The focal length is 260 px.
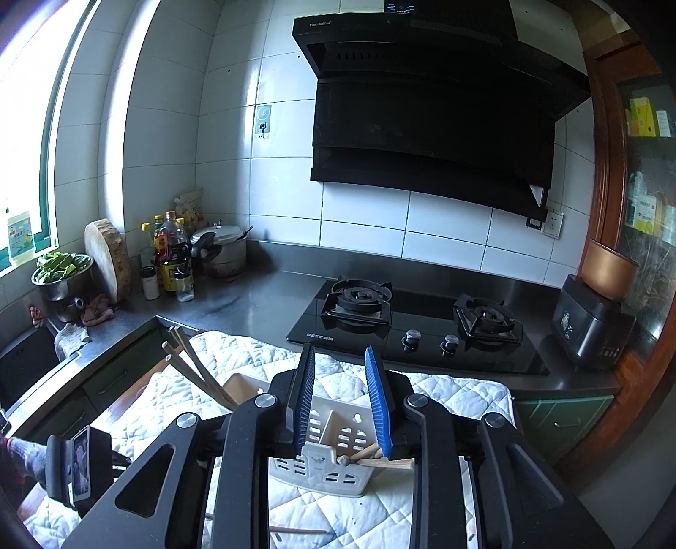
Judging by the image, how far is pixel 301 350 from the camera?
0.611m

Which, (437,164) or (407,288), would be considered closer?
(437,164)

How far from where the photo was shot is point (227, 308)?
0.762 meters

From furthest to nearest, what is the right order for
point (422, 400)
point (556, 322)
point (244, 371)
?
point (556, 322)
point (244, 371)
point (422, 400)

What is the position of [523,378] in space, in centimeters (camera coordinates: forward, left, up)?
(52.1, -48.8, -23.8)

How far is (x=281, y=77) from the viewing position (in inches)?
31.39

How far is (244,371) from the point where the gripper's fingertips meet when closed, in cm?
43.1

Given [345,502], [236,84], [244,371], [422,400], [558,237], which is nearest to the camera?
[422,400]

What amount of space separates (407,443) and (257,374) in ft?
1.561

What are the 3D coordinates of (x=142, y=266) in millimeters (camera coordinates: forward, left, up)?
(804, 758, 83)

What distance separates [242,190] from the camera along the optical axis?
3.364 ft

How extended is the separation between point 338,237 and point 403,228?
0.258 m

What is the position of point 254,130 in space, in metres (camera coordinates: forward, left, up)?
(0.910, 0.344, 0.659)

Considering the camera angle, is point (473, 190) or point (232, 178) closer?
point (473, 190)

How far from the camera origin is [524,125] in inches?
23.27

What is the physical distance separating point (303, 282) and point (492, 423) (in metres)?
0.948

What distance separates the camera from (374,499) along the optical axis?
267mm

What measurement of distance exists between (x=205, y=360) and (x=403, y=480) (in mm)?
454

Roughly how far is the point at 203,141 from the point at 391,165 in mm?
876

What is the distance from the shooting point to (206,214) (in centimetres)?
110.4

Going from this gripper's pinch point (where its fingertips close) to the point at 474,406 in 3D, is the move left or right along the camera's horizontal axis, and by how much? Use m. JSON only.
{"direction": "right", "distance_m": 0.270}

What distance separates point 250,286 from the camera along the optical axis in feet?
3.012

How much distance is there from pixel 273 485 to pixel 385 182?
2.898 ft

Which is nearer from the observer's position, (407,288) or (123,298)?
(123,298)

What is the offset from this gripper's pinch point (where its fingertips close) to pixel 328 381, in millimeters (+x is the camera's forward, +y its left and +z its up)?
(359, 18, -148)

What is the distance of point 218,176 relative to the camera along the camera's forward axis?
1.021 meters

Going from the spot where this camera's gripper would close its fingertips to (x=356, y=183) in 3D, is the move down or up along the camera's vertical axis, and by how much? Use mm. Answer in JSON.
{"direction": "up", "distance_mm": 401}
